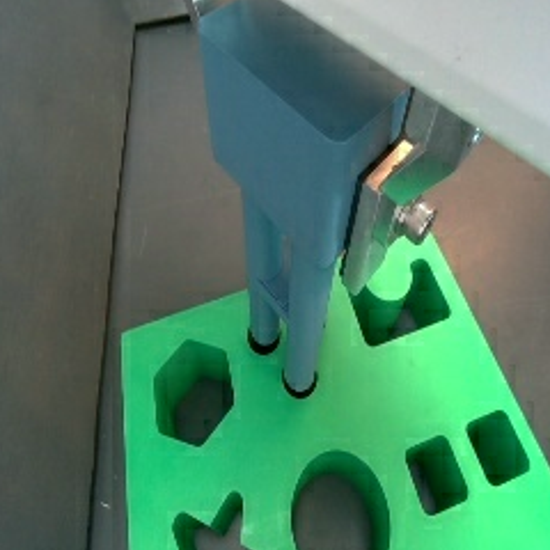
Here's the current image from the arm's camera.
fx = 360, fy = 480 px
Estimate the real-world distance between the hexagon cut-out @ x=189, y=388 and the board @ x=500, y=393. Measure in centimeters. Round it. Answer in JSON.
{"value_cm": 21}
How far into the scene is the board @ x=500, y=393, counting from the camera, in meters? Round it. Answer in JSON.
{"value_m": 0.22}
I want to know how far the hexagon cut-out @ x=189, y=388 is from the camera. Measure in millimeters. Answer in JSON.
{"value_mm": 268}
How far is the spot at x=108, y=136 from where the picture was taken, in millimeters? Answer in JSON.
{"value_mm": 373}
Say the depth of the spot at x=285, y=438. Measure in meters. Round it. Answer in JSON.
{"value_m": 0.21}
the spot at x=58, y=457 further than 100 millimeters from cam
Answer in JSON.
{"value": true}
